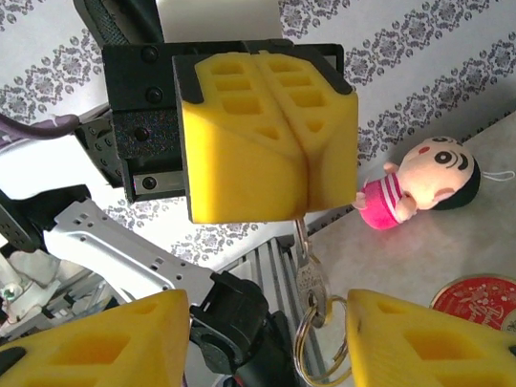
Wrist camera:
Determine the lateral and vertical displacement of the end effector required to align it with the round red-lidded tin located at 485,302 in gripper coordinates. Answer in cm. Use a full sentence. The in-plane displacement from the gripper axis to the round red-lidded tin located at 485,302 amounts to 20.8 cm right and 19.6 cm down.
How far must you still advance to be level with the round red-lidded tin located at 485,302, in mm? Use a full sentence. To be level with the round red-lidded tin located at 485,302, the gripper must still advance 191 mm.
